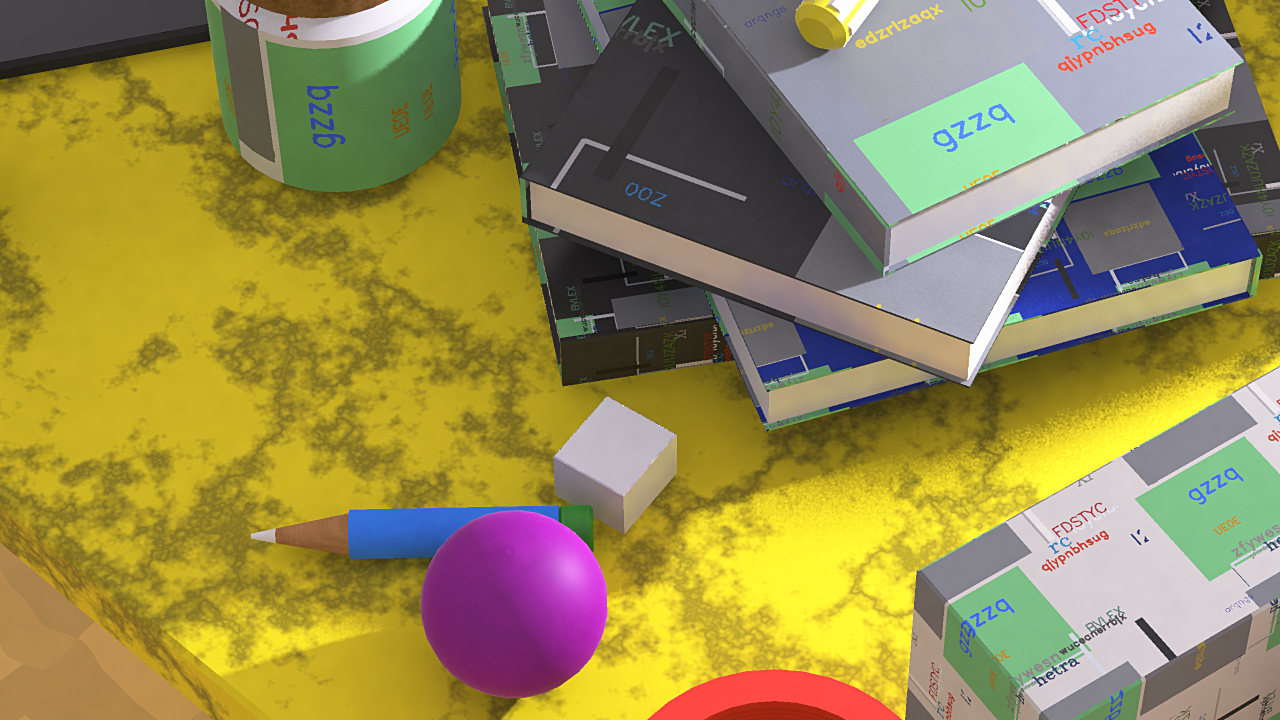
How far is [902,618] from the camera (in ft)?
3.994

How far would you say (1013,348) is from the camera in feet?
4.082

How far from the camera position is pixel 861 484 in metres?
1.249

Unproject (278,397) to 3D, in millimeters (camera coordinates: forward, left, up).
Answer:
(1273, 117, -12)

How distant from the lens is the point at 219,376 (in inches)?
50.33

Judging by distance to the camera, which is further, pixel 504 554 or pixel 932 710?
pixel 504 554

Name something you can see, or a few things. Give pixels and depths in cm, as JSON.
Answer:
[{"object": "block", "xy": [615, 464], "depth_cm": 122.9}]

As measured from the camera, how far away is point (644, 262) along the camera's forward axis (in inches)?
49.00

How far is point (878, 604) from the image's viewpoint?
4.005ft

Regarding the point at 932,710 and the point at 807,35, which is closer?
the point at 932,710

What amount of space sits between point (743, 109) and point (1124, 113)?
0.403ft

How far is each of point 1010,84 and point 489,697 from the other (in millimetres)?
251

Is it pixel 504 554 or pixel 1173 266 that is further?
pixel 1173 266

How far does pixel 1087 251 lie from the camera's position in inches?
49.08

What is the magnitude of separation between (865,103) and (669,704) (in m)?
0.200

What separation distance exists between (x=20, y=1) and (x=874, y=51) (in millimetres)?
321

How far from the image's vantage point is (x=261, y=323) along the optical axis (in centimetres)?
129.2

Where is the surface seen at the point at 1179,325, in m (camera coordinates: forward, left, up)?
(1.286, -0.177, 0.011)
